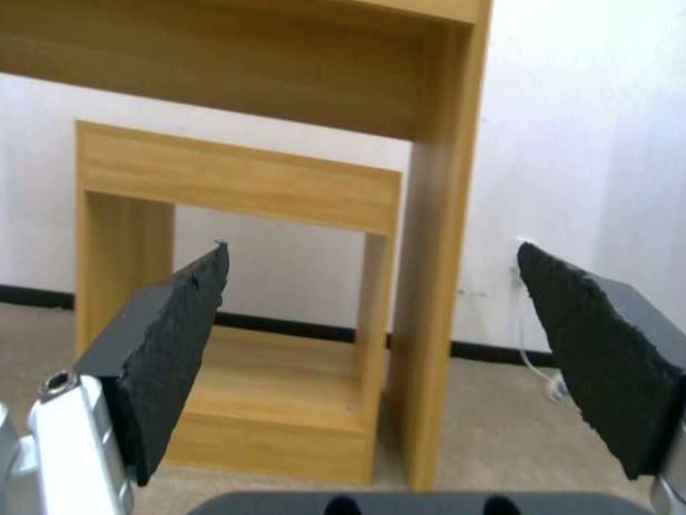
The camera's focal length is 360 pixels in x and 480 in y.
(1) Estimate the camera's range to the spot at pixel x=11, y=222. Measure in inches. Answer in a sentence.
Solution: The estimated depth of the spot at pixel x=11, y=222 from the camera is 49.7 in.
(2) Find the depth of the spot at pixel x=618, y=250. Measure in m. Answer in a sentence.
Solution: The z-distance from the camera to the spot at pixel x=618, y=250 is 1.378 m.
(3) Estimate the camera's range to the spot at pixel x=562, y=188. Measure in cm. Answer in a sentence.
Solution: The distance between the lens and the spot at pixel x=562, y=188 is 134.1 cm.
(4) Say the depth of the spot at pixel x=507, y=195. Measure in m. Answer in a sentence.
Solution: Along the camera's viewing axis, the spot at pixel x=507, y=195 is 1.343 m out.
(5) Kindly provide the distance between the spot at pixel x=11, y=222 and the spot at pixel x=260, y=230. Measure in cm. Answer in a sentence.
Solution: The spot at pixel x=11, y=222 and the spot at pixel x=260, y=230 sit about 86.8 cm from each other.
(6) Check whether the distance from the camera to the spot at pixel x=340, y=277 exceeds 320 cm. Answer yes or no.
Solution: No
